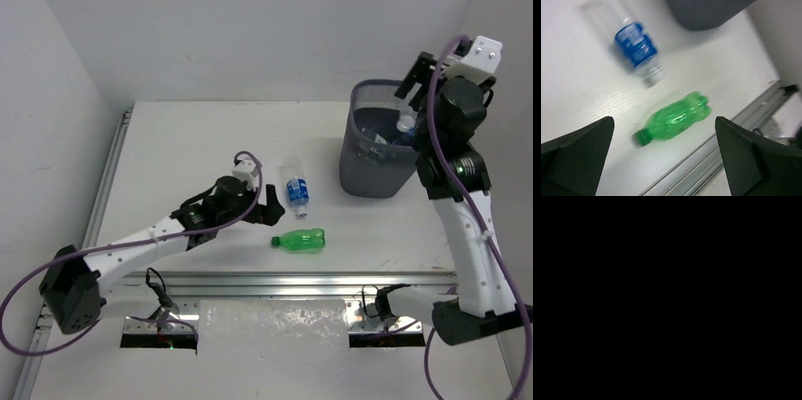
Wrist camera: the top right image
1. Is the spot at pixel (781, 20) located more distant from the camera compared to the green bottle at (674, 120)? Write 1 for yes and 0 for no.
1
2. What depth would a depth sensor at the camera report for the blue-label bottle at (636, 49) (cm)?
31.2 cm
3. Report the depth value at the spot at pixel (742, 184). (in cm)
9.4 cm
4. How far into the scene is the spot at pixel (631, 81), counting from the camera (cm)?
34.9 cm
